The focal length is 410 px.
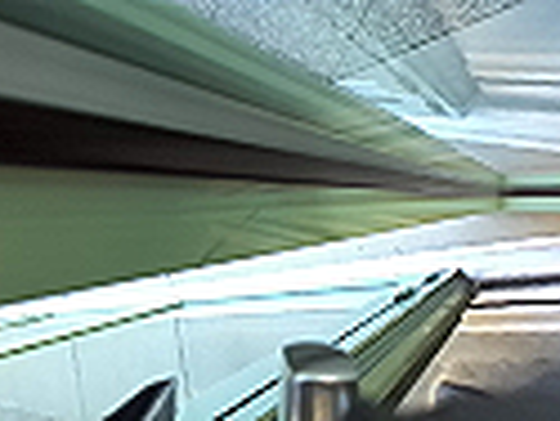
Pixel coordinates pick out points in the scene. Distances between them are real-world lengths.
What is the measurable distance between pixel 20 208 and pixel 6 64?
0.132ft

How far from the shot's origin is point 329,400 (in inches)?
4.60

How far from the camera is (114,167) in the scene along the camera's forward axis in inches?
5.24

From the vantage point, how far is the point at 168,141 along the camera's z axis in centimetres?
14.5

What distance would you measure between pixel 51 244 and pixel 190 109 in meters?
0.07

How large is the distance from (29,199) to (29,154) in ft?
0.05

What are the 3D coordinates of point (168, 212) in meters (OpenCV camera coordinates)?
(-0.044, 0.001, 0.157)

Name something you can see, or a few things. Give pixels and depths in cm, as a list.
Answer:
- handle (320, 387): 11.9 cm

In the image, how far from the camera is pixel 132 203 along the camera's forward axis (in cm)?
14.3

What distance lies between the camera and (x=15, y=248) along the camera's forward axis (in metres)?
0.11

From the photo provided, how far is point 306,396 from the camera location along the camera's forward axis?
0.384ft

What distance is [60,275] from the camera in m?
0.12

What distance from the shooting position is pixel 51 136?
112mm

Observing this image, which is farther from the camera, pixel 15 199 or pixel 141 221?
pixel 141 221

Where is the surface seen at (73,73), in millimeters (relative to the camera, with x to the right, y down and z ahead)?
(-63, -42, 118)

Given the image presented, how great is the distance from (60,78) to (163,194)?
0.182 ft

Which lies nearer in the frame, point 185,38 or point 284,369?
point 284,369
